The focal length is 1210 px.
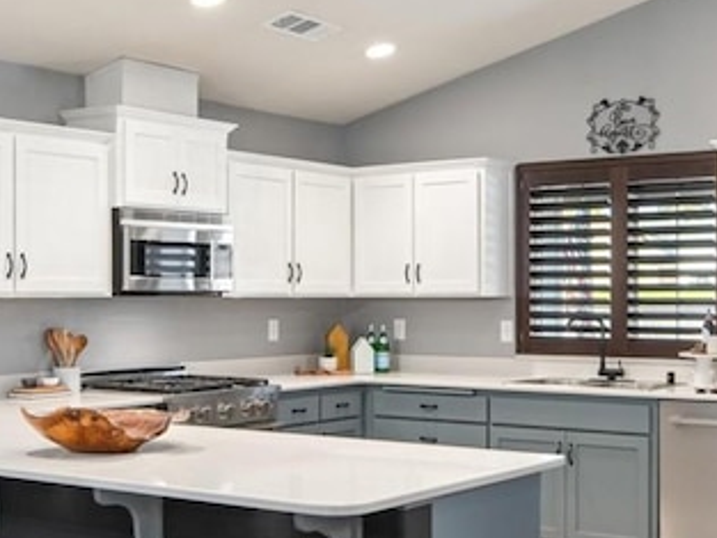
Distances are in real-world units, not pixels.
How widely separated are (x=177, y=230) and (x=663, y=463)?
2.53m

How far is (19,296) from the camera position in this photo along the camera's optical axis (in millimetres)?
5107

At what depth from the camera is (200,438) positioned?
3870 millimetres

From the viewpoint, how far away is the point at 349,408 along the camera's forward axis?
6.48 m

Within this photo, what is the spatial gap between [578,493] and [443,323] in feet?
5.23

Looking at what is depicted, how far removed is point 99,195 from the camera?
5439mm

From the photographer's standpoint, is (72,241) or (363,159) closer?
(72,241)

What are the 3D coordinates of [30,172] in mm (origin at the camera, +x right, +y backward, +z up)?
(-1365, -5142, 398)

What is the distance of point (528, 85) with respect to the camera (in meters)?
6.69

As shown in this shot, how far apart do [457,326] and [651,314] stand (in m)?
1.22

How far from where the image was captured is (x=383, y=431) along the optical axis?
256 inches

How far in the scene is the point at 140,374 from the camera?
5.98 metres

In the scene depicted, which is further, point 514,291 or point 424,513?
point 514,291

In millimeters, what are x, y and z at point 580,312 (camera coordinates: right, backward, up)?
(1203, -6515, -236)

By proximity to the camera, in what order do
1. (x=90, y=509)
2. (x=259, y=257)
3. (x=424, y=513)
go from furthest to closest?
(x=259, y=257), (x=90, y=509), (x=424, y=513)

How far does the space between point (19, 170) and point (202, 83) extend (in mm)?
1436

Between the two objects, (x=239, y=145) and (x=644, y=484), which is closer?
(x=644, y=484)

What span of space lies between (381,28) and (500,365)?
2016mm

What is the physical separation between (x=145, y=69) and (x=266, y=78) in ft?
2.69

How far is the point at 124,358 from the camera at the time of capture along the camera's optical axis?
19.6 ft

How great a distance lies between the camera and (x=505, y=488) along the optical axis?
3.18 meters

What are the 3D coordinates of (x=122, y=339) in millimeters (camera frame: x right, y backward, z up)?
(-1157, -5979, -351)

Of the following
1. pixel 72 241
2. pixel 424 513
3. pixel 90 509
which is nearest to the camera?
pixel 424 513
